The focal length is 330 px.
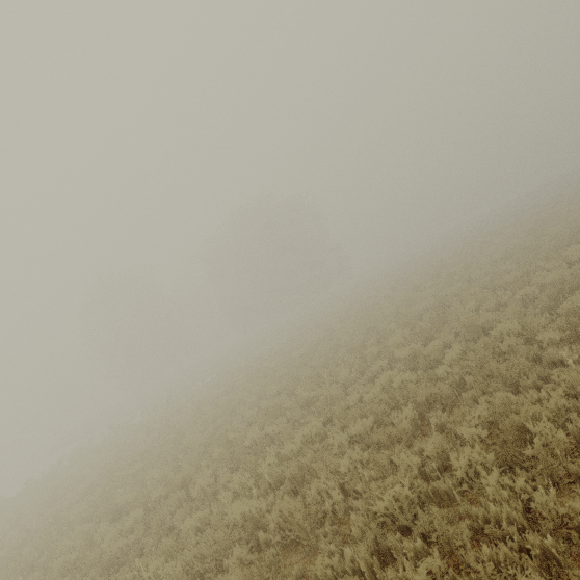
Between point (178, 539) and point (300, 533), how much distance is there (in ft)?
9.85

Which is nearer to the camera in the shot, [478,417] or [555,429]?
[555,429]

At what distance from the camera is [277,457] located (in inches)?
327

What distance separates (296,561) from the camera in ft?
17.1

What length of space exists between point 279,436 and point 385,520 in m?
4.55

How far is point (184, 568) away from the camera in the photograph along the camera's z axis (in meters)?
5.93

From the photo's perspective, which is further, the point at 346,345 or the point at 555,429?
the point at 346,345

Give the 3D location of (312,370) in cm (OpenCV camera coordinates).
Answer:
(96, 352, 1446)

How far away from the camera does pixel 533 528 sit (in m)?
3.83

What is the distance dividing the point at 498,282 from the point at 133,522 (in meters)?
14.3

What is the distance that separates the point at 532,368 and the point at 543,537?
3630 millimetres

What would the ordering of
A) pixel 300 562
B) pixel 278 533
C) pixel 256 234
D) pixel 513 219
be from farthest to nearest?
pixel 256 234 > pixel 513 219 > pixel 278 533 > pixel 300 562

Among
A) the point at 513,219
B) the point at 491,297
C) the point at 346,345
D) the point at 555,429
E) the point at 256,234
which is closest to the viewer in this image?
the point at 555,429

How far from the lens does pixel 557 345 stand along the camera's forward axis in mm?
7239

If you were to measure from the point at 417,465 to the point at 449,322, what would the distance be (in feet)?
22.0

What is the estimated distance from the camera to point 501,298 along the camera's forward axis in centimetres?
1120

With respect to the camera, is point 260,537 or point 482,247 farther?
point 482,247

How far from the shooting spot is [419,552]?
4.14 metres

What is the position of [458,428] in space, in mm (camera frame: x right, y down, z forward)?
(2958, 2440, 5801)

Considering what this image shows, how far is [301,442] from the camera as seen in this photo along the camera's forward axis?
8661mm

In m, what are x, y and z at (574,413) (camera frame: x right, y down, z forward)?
(4.07, 1.77, 4.73)
